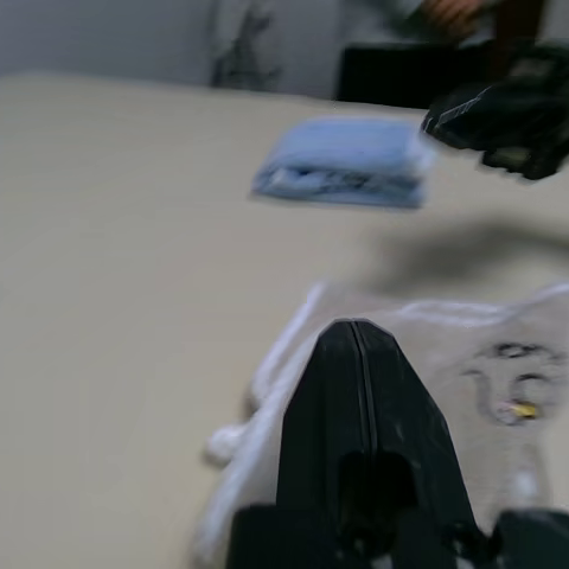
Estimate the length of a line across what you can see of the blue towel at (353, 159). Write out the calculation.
Actual size ≈ 14.7 cm
Edges: (270, 153), (428, 166)
Size in the image = √((428 − 270)² + (166 − 153)²) = 159 px
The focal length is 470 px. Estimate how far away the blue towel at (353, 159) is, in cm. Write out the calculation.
Distance from the camera = focal length × actual size / size in the image = 470 × 14.7 / 159 = 43.5 cm
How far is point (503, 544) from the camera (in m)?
0.060
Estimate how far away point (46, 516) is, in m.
0.195
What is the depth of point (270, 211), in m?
0.431
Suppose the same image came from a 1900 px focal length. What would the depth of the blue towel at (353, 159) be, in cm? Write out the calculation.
Distance from the camera = focal length × actual size / size in the image = 1900 × 14.7 / 159 = 175.7 cm
